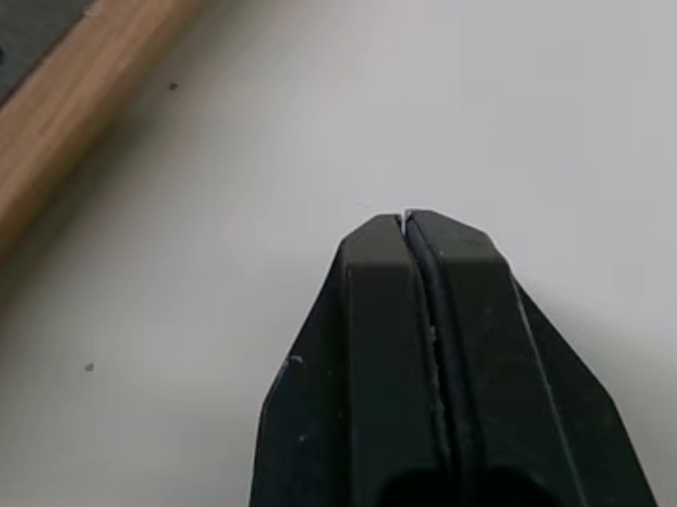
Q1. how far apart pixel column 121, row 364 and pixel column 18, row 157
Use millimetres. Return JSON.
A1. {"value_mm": 34}

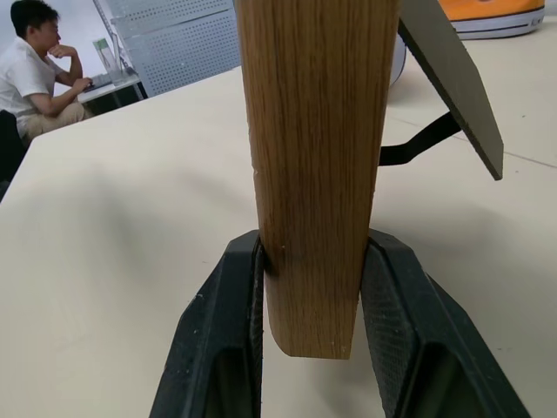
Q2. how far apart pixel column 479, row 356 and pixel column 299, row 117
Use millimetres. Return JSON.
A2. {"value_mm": 55}

